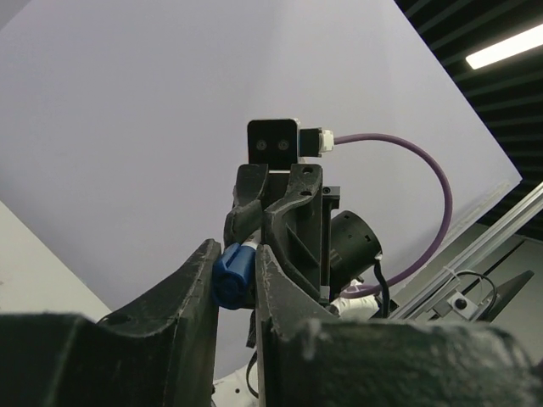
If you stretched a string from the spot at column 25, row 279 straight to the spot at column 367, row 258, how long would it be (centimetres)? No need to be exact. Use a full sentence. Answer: The straight-line distance between the spot at column 25, row 279 and the spot at column 367, row 258 is 59 cm.
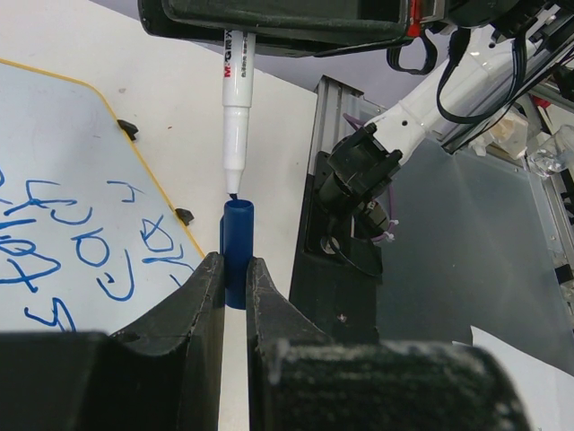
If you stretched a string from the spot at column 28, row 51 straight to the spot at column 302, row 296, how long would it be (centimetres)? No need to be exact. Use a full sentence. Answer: The straight-line distance between the spot at column 28, row 51 and the spot at column 302, row 296 is 54 cm.
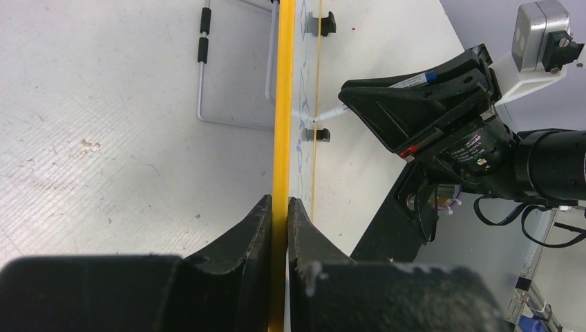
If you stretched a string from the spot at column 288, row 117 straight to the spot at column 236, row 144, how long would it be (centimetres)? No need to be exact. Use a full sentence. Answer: The straight-line distance between the spot at column 288, row 117 and the spot at column 236, row 144 is 25 cm.
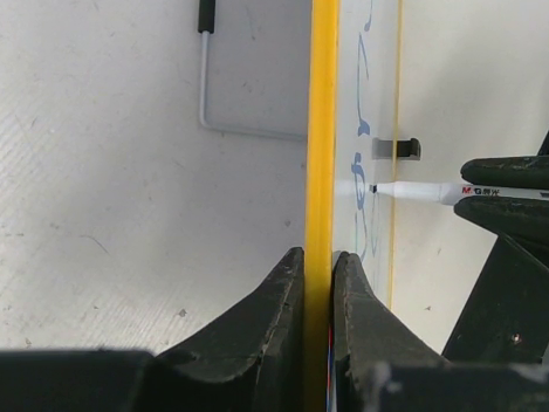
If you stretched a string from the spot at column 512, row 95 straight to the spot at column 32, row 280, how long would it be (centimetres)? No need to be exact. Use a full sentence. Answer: The straight-line distance between the spot at column 512, row 95 and the spot at column 32, row 280 is 43 cm.
